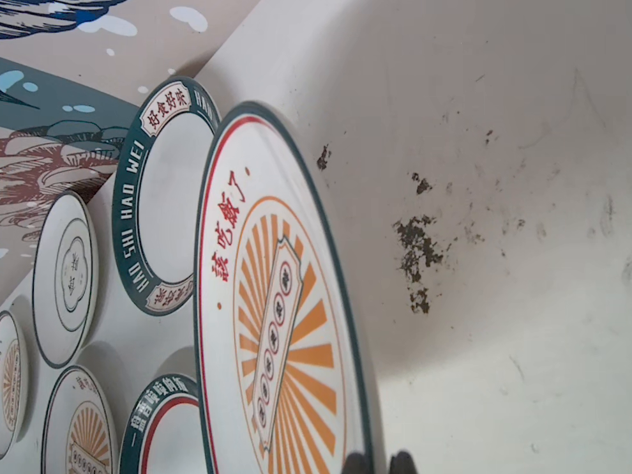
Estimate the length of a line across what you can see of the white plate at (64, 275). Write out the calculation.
True size ≈ 18.0 cm
Edges: (57, 367), (73, 194)
Apparent size = sqrt((73 - 57)^2 + (367 - 194)^2) = 174 px
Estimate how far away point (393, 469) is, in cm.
8.6
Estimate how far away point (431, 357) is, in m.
0.211
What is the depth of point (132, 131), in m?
0.393
